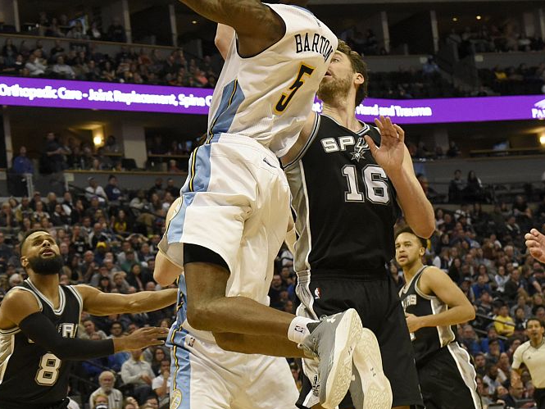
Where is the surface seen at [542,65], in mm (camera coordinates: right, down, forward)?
(8503, -4413, 40684)

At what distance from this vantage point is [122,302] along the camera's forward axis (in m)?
7.34

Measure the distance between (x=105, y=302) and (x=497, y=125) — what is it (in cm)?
3515

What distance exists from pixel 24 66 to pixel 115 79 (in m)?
2.56

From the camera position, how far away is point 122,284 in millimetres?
20146

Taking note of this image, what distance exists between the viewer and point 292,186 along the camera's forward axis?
5.70m

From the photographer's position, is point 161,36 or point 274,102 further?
point 161,36

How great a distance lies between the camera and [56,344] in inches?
282

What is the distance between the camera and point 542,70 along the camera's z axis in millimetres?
40400

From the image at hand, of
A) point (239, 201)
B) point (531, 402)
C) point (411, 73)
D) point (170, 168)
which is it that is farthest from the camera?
point (411, 73)

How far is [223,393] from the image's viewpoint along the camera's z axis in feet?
19.8

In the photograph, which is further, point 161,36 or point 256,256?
point 161,36

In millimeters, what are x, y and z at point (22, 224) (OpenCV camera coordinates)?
(-4781, 383, 23935)

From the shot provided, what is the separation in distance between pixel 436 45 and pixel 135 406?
29982mm

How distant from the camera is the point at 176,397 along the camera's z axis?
19.7 ft

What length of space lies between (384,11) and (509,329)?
19538 millimetres

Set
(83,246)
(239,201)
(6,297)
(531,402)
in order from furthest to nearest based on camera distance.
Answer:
(83,246) → (531,402) → (6,297) → (239,201)

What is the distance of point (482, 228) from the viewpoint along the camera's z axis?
32924mm

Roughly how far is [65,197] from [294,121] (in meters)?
21.5

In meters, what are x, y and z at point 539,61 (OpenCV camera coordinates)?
(8.51, -4.60, 41.21)

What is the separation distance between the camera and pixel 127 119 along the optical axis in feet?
112

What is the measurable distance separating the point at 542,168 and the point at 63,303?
33618 mm

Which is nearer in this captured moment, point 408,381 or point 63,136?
point 408,381
